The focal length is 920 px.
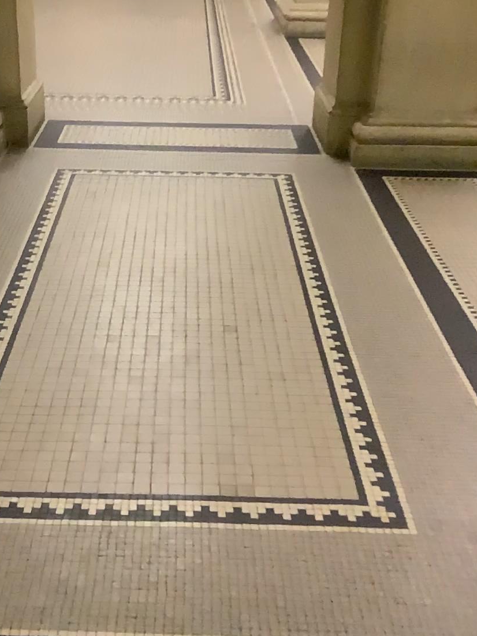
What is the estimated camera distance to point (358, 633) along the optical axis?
2.01m

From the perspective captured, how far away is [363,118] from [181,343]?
232cm

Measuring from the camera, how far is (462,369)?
9.84 ft

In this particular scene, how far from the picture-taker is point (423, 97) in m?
4.85

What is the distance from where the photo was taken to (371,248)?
388cm

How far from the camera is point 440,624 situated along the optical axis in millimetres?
2048

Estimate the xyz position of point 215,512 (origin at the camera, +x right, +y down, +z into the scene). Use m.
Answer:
(-0.06, 0.47, 2.32)

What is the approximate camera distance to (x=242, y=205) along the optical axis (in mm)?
4256

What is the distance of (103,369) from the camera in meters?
2.91

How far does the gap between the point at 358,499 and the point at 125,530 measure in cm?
59

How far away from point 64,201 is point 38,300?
1028 mm

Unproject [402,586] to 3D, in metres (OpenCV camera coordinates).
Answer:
(0.36, 0.59, 2.14)

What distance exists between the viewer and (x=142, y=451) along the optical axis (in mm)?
2531

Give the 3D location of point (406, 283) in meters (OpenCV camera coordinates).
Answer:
(0.64, -0.14, 3.58)

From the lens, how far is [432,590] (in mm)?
2135
